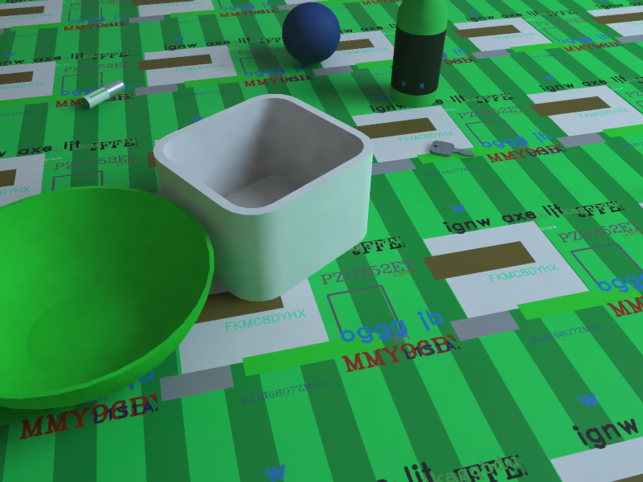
**Question:** The ball at <311, 32> is it farther from camera than the bowl at <94, 291>? Yes or no?
**Answer:** Yes.

**Question:** How much more remote from the camera is the bin at <260, 173> than the point at <84, 193> in centimeters? Answer in a sentence.
**Answer:** The distance from the camera to the bin at <260, 173> exceeds that to the point at <84, 193> by 10.5 centimeters.

**Question:** Can you estimate how far the bin at <260, 173> is from the bowl at <94, 291> in centimeters? Reply in plain English.
**Answer:** Straight-line distance, the bowl at <94, 291> to the bin at <260, 173>: 18.5 centimeters.

**Question:** How much distance separates the camera from the key at <448, 149> in centimeters? Answer in a sentence.
**Answer:** The distance from the camera to the key at <448, 149> is 62.4 centimeters.

**Question:** What's the distance from my viewpoint to the point at <180, 156> in centimeters? Answer in a sentence.
**Answer:** The image puts the point at <180, 156> at a depth of 50.0 centimeters.

**Question:** For this image, is the point at <73, 312> less than 21 centimeters away from the camera? Yes or no?
**Answer:** No.

**Question:** Camera-to-point at <187, 164> range in centimeters? Answer in a sentence.
**Answer:** The distance from the camera to the point at <187, 164> comes out to 51.0 centimeters.

**Question:** Distance of the point at <622, 24> from the lens in centimeters? Answer in a sentence.
**Answer:** The distance from the camera to the point at <622, 24> is 87.2 centimeters.

